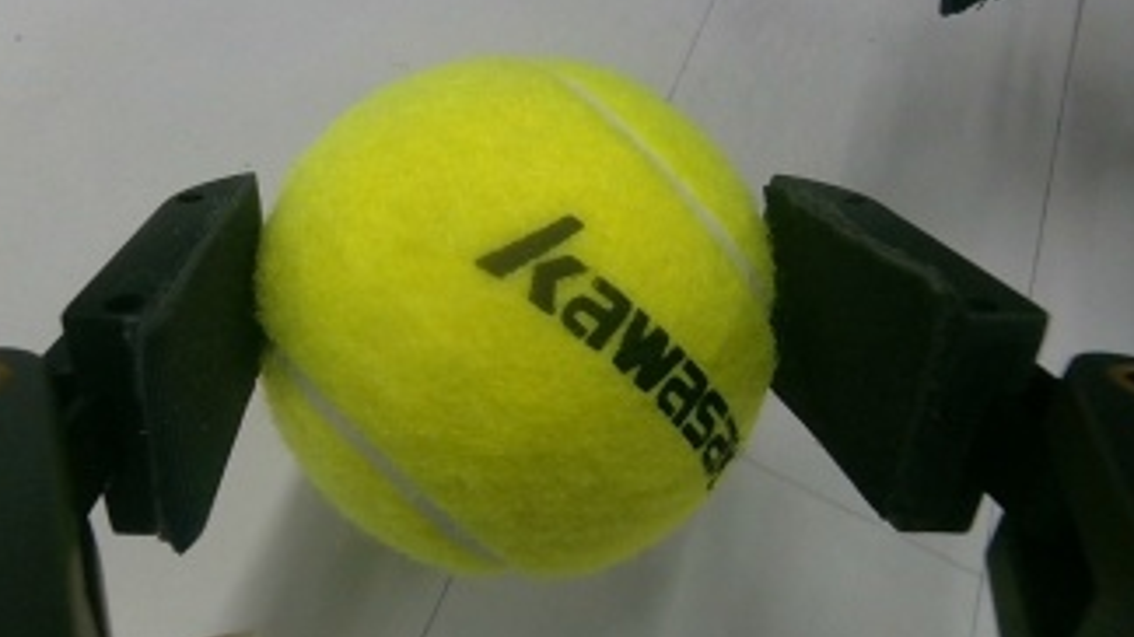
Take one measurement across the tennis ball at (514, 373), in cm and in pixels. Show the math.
Actual span ≈ 5.3 cm
Opposite edges: (514, 61), (514, 568)
Span in pixels = 568 - 61 = 507 px
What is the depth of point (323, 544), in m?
0.135
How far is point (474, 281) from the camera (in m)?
0.066
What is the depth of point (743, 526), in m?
0.146
